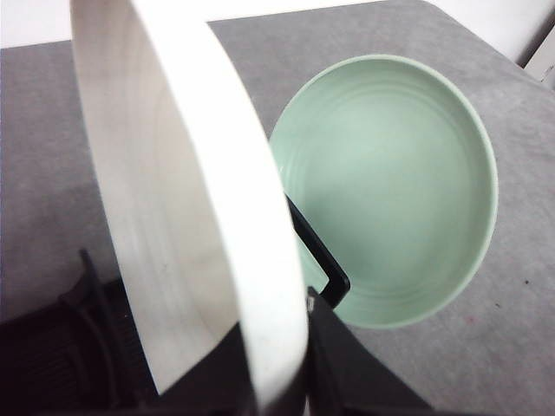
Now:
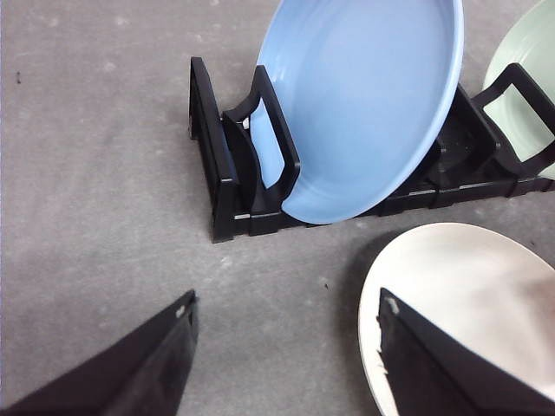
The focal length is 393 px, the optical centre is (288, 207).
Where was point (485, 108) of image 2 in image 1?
hidden
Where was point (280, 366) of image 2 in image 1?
out of view
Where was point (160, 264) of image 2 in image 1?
out of view
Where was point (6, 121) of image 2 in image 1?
out of view
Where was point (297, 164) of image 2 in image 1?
out of view
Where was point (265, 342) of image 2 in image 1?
out of view
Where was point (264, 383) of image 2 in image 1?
out of view
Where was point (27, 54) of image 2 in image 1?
out of view
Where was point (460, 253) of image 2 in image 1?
out of view
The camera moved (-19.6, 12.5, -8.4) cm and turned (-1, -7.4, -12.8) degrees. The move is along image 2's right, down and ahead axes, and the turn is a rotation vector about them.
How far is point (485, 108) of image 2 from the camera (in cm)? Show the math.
In image 1: hidden, so can't triangulate
Depth ~ 43.8 cm
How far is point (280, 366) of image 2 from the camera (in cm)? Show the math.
In image 1: out of view, so can't triangulate
Depth ~ 27.0 cm
